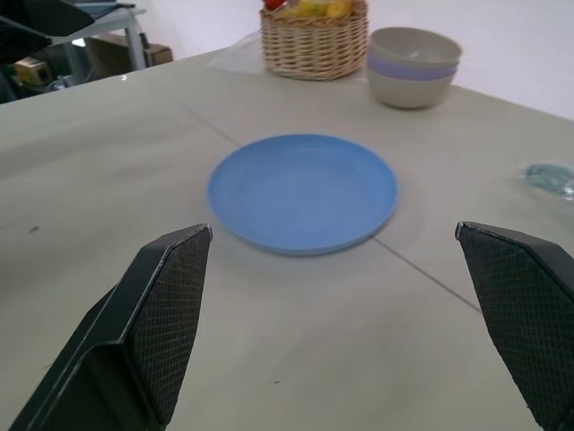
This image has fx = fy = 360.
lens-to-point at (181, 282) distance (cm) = 7.9
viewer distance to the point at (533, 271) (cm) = 7.1
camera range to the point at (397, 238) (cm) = 33.1
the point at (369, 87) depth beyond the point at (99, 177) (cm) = 18.8
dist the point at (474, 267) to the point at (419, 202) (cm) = 29.6
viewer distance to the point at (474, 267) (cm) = 9.4
